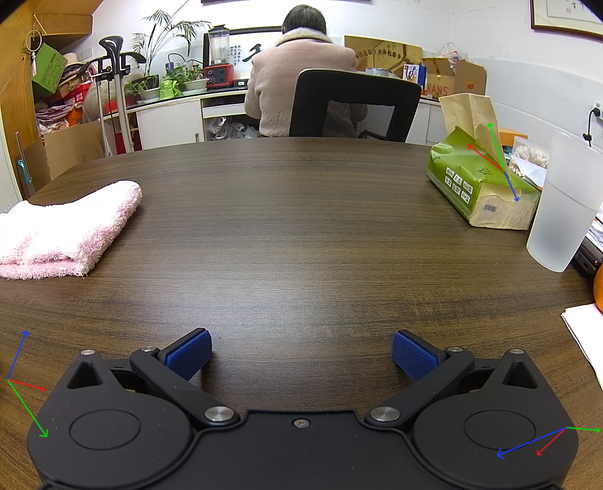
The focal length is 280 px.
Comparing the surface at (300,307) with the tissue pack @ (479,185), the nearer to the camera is the surface at (300,307).
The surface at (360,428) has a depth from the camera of 5.1 cm.
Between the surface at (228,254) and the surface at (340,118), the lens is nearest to the surface at (228,254).
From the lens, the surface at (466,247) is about 23.8 cm away.
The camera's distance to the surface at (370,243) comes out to 23.9 cm.
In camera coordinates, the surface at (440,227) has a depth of 26.7 cm.
